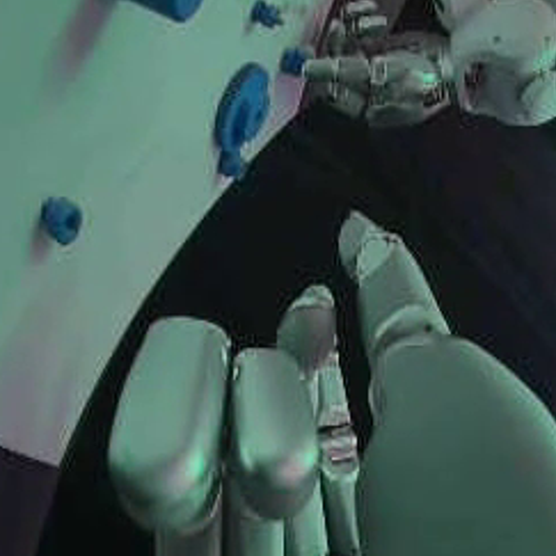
Looking through the camera, the spot at x=474, y=179 is about 111.8 centimetres away.
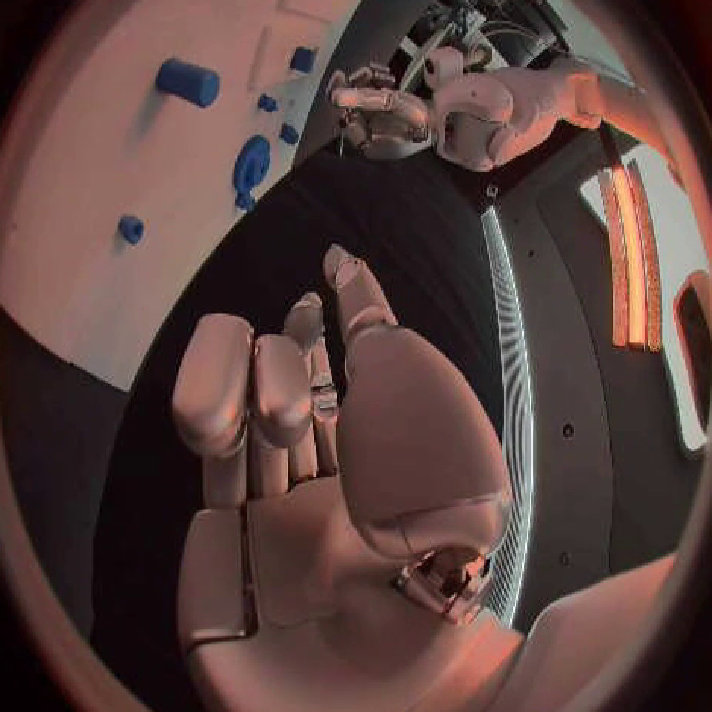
Looking through the camera, the spot at x=178, y=242 is about 14.4 centimetres away.
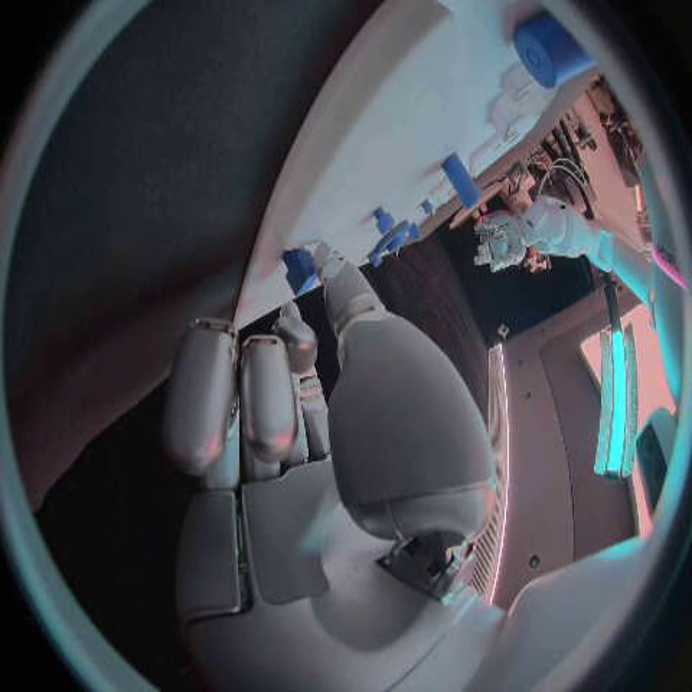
Looking through the camera, the spot at x=443, y=322 is about 143.8 centimetres away.
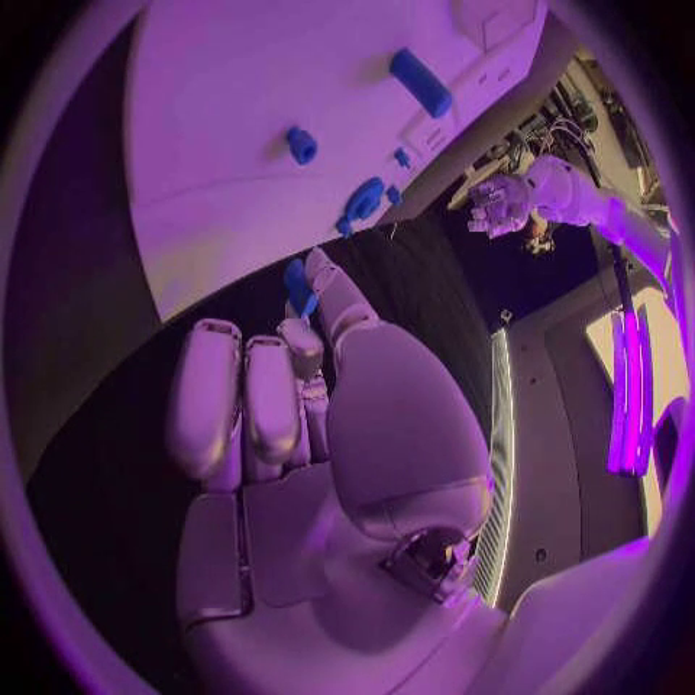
Looking through the camera, the spot at x=369, y=139 is about 12.9 centimetres away.
